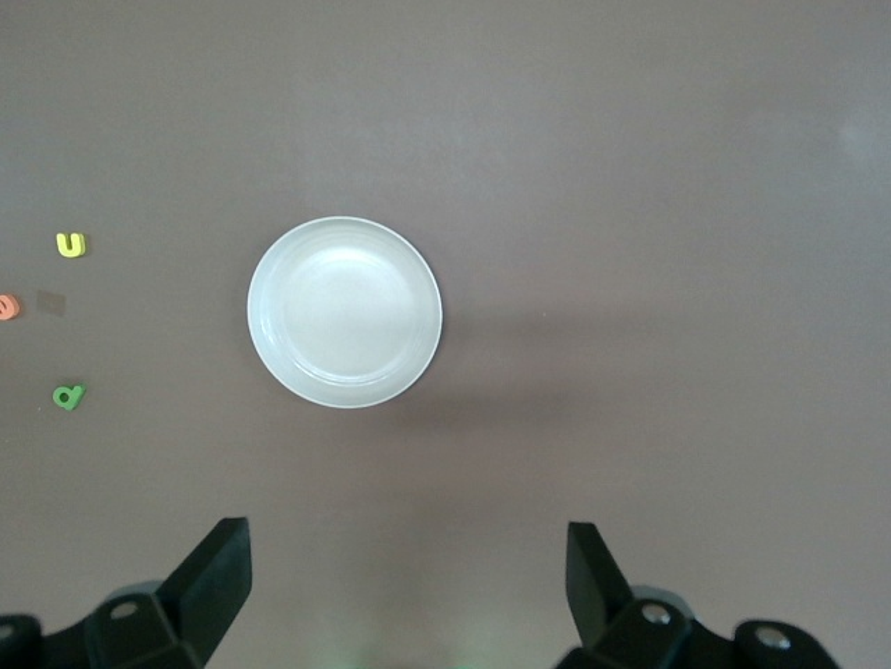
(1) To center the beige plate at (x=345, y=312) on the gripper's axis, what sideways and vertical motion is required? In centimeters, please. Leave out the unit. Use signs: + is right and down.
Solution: [-9.4, -3.7]
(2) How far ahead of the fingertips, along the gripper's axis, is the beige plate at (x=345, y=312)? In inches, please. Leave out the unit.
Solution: 16.3
